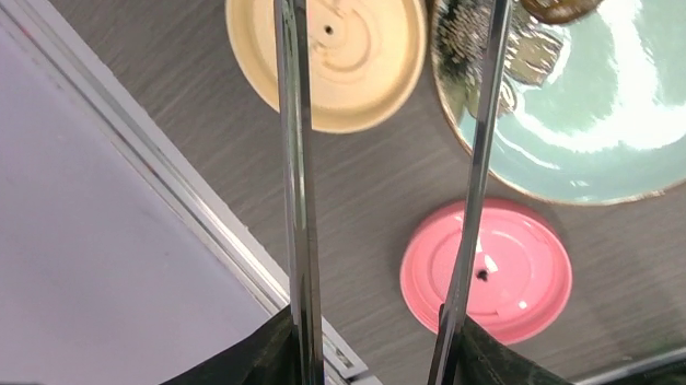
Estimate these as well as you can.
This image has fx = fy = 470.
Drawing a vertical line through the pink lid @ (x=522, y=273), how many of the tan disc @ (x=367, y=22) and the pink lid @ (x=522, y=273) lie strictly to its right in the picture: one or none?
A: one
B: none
B
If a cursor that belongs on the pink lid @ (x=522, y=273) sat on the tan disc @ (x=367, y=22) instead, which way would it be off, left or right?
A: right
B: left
B
